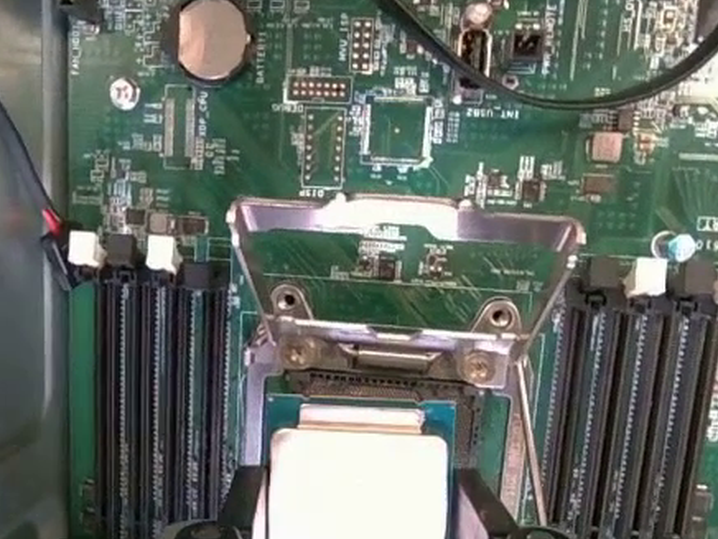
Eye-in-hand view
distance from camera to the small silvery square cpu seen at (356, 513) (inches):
6
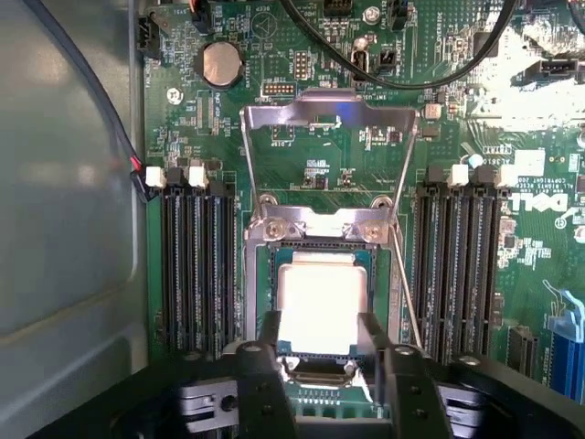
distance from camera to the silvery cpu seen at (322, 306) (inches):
7
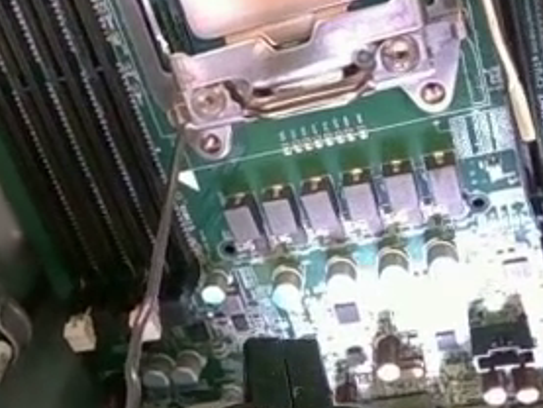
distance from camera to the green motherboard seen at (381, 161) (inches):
8
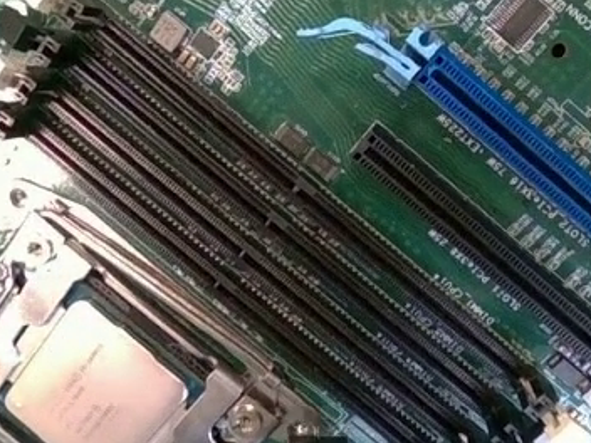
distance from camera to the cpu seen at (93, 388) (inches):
7
